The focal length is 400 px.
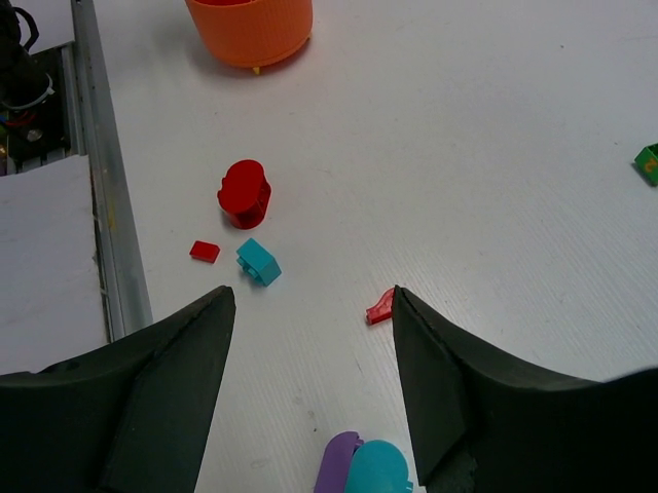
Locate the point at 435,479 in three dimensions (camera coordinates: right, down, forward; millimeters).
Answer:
(25, 53, 94)

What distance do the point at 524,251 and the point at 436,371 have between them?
0.31 metres

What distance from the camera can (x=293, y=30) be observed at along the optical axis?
0.47 meters

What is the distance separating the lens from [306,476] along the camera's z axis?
0.29 meters

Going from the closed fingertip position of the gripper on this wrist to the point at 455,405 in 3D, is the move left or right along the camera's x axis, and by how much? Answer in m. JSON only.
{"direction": "right", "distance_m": 0.031}

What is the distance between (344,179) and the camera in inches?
16.48

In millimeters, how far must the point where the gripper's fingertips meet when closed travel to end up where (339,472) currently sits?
175

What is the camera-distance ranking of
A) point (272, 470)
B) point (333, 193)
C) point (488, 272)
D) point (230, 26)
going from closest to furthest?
point (272, 470), point (488, 272), point (333, 193), point (230, 26)

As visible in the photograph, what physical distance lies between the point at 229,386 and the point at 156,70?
0.44m

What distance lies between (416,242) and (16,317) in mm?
386

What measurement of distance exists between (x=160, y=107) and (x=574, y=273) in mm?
496

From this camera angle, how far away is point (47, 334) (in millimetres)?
367

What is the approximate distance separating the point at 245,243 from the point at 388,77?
11.01 inches

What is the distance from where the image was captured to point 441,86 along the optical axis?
1.530ft

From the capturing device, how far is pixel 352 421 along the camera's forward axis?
30.9 cm

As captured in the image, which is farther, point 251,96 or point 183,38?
point 183,38

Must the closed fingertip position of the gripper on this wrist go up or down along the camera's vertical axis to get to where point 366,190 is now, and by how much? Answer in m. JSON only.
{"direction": "up", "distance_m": 0.080}

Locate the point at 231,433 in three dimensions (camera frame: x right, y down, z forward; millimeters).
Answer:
(-77, 143, 314)

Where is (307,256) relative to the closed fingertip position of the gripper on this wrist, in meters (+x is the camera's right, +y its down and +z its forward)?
(-0.014, -0.013, 0.232)

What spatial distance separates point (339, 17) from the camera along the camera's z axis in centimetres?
54.9

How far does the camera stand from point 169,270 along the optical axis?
1.280 feet

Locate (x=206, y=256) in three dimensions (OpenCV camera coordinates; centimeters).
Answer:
(-11.8, 0.4, 38.5)

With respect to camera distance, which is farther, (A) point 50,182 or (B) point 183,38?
(B) point 183,38

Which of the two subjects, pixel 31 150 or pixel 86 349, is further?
pixel 31 150

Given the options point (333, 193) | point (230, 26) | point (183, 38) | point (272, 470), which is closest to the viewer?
point (272, 470)

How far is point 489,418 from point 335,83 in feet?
1.59

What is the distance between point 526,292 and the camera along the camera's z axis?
1.122 ft
